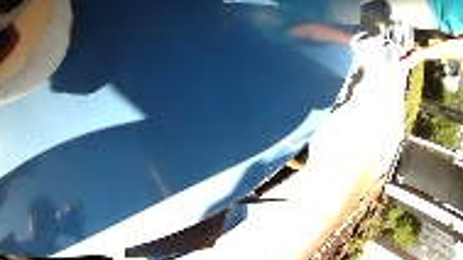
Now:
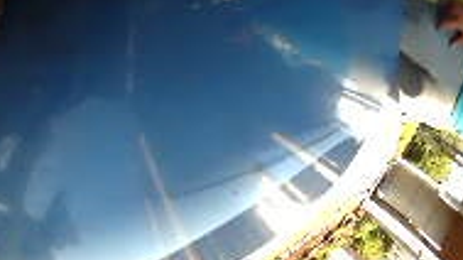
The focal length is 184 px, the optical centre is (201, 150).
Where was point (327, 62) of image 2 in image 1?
out of view
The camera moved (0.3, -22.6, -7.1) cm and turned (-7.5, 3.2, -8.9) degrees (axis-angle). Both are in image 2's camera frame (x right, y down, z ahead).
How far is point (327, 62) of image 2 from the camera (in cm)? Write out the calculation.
Match in image 1: out of view, so can't triangulate
Estimated depth ≈ 14.6 cm
